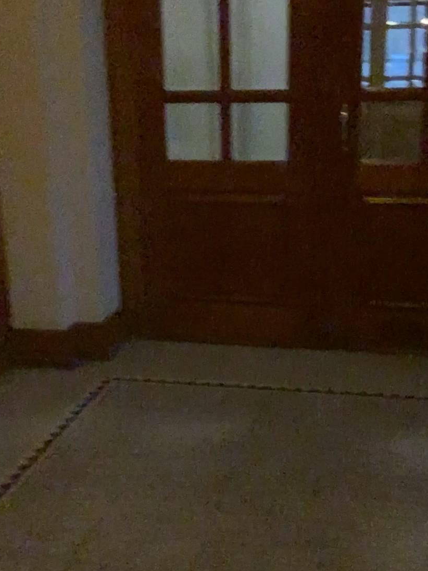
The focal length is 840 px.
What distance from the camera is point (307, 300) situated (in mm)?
4766

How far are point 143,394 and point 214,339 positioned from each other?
2.85 feet

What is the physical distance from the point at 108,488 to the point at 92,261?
67.6 inches

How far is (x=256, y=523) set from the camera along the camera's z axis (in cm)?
293

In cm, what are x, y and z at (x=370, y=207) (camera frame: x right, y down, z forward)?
(85, -43, 456)

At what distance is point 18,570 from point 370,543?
1.16m

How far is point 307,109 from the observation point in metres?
4.50

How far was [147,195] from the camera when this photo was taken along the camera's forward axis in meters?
4.80

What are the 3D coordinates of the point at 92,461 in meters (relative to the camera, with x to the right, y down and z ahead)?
(-0.50, 0.72, 3.43)

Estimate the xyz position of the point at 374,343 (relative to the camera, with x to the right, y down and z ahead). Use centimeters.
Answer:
(91, 33, 473)

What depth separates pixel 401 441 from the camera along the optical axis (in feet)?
11.7

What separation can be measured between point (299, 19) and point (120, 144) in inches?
46.6

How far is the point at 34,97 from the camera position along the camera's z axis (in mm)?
4238

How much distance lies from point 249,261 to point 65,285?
1.05 m

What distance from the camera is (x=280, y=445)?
356cm

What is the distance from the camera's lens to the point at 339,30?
4.36m

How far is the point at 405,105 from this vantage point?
441 centimetres
